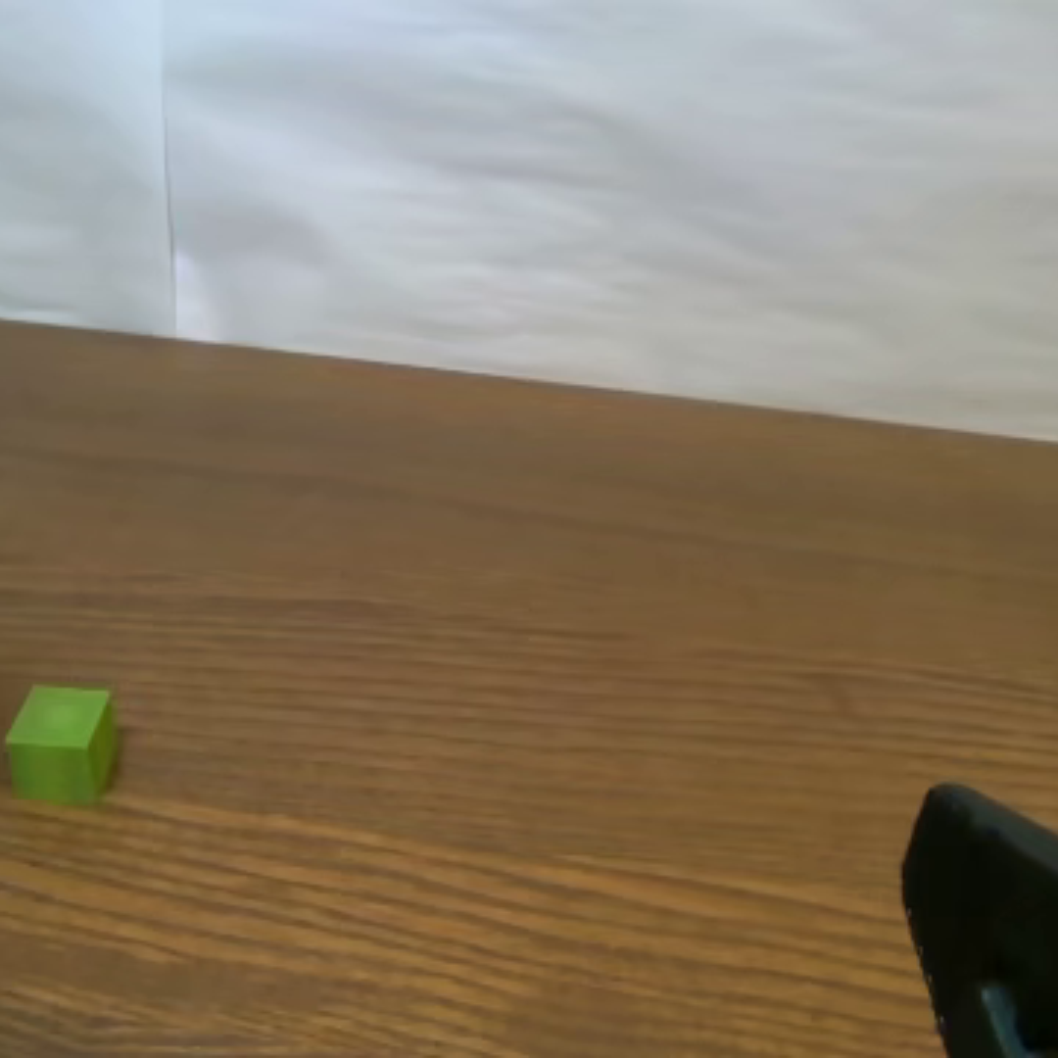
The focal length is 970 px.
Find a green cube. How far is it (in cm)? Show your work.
Position in the image: (60, 745)
Opposite edges: (61, 686), (61, 803)
Size in the image = 803 - 686 = 117 px
Real size ~ 3.8 cm
Distance = focal length * real size / size in the image = 970 * 3.8 / 117 = 31.5 cm
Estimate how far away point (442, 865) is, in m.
0.306
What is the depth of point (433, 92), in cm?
54.6
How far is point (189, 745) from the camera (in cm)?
34.1
